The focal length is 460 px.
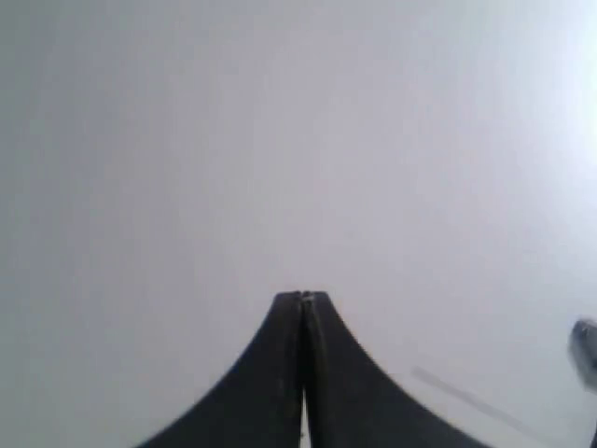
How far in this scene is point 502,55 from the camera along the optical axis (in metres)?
0.546

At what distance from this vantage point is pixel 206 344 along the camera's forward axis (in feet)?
1.596

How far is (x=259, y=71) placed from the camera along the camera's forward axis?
0.501 meters

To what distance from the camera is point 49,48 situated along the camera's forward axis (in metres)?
0.469

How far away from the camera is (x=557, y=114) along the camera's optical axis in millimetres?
556

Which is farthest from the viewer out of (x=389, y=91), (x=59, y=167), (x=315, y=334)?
(x=389, y=91)

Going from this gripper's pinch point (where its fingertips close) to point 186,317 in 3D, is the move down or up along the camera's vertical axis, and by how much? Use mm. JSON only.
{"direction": "down", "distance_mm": 89}

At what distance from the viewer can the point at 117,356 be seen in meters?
0.476

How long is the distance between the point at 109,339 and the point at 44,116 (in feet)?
0.775

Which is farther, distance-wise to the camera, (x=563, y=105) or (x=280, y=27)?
(x=563, y=105)

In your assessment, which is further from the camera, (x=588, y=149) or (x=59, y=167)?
(x=588, y=149)

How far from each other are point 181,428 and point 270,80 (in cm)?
46.9

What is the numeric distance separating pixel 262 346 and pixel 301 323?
13 millimetres

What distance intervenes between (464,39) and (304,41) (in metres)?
0.189

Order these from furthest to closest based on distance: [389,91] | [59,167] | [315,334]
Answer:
[389,91] > [59,167] > [315,334]

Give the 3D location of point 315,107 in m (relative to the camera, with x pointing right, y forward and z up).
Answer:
(0.021, 0.509, 0.106)

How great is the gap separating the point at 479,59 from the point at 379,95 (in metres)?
0.131

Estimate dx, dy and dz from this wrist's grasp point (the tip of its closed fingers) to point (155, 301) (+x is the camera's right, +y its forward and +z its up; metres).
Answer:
(-0.150, 0.362, -0.070)

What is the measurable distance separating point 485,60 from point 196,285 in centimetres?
41.9

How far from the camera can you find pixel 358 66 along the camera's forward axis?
518mm

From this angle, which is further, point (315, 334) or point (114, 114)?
point (114, 114)

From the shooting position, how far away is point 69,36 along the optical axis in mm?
472

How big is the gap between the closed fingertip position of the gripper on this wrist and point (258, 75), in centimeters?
42.0

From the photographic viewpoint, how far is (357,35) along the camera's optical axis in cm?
51.8

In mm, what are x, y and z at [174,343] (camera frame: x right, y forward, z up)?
(-128, 483, -147)

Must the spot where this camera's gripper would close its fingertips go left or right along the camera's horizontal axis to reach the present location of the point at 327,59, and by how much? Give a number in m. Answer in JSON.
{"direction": "right", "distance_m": 0.033}

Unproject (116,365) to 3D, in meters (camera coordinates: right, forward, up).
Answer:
(-0.186, 0.476, -0.167)
